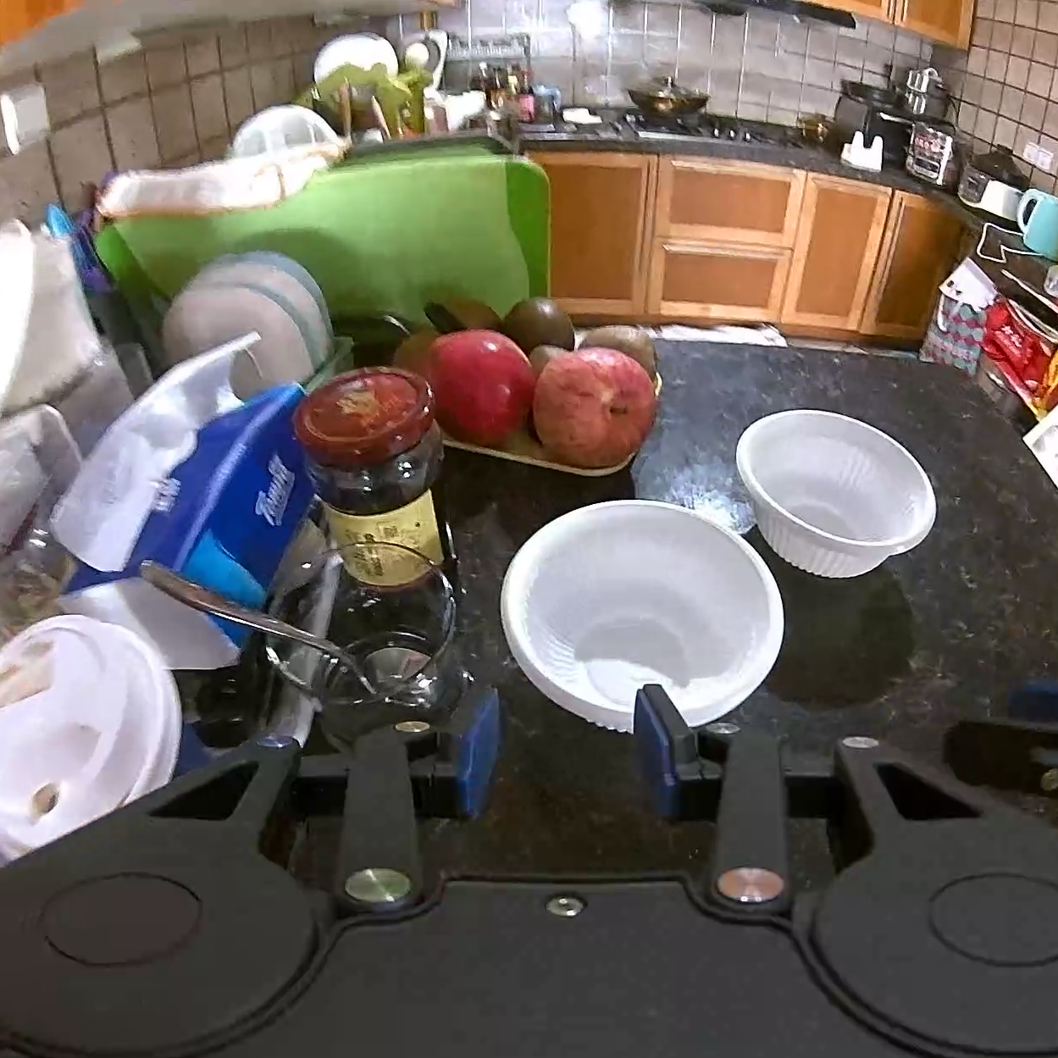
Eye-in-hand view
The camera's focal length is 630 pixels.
> Which has more distance from the camera: the red-lidded jar or the spoon?
The red-lidded jar is more distant.
> How far is the bowl at x=619, y=598 from where the picture was taken, in centimetres?
The bowl at x=619, y=598 sits about 33.9 cm away.
> What's the grasp width for the red-lidded jar, in centimetres?
6.0 cm wide.
